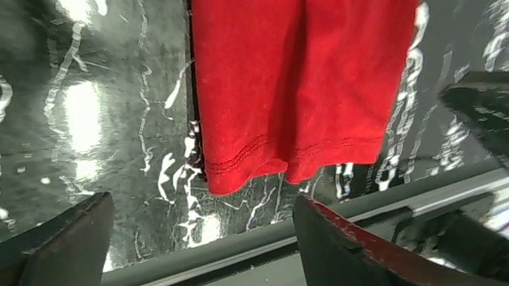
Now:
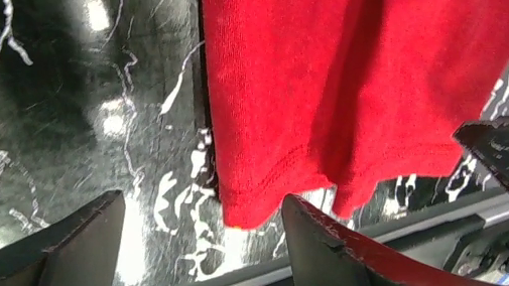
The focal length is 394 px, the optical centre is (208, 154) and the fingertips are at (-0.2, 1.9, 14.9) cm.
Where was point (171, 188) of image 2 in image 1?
[171, 165]
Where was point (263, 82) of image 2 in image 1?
[233, 86]
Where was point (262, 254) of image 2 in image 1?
[238, 227]
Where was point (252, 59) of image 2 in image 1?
[225, 70]
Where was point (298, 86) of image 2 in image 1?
[257, 90]
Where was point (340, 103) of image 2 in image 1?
[286, 104]
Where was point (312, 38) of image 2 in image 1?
[264, 58]
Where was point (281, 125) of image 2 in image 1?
[247, 118]
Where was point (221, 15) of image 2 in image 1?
[205, 41]
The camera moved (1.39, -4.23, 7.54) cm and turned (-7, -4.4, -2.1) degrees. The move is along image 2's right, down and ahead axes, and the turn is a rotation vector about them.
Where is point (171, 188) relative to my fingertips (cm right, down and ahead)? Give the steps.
Same point in image 1: (171, 165)
Lens distortion: small
Corrected for the turn = (171, 165) rotated by (7, 4.4, 2.1) degrees = (202, 116)
Disparity in y = 116 − 188 = -72 px
Pixels from centre = 116 − 154 = -38 px
Depth = (focal length × move down − pixels from centre × move ahead) / disparity = (394 × (-4.23) − (-38) × 7.54) / (-72) = (-1666.62 − (-286.52)) / (-72) = -1380.1 / (-72) = 19.2 cm
Right of the camera = (x − centre x) × depth / focal length = (171 − 208) × 19.2 / 394 = -1.8 cm
Down from the camera = (y − centre y) × depth / focal length = (188 − 154) × 19.2 / 394 = 1.7 cm
Offset = (right, down, depth) − fingertips = (-1.8, 1.7, 19.2) − (-0.2, 1.9, 14.9) = (-1.6, -0.2, 4.3) cm
Between the fingers? no
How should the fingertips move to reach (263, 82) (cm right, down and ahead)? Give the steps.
Same point in image 1: (233, 86)
Lens distortion: small
Corrected for the turn = (233, 86) rotated by (7, 4.4, 2.1) degrees = (268, 36)
Disparity in y = 36 − 82 = -46 px
Pixels from centre = 36 − 154 = -118 px
Depth = (focal length × move down − pixels from centre × move ahead) / disparity = (394 × (-4.23) − (-118) × 7.54) / (-46) = (-1666.62 − (-889.72)) / (-46) = -776.9 / (-46) = 16.9 cm
Right of the camera = (x − centre x) × depth / focal length = (263 − 208) × 16.9 / 394 = 2.4 cm
Down from the camera = (y − centre y) × depth / focal length = (82 − 154) × 16.9 / 394 = -3.1 cm
Offset = (right, down, depth) − fingertips = (2.4, -3.1, 16.9) − (-0.2, 1.9, 14.9) = (2.6, -5.0, 2.0) cm
Between the fingers? no
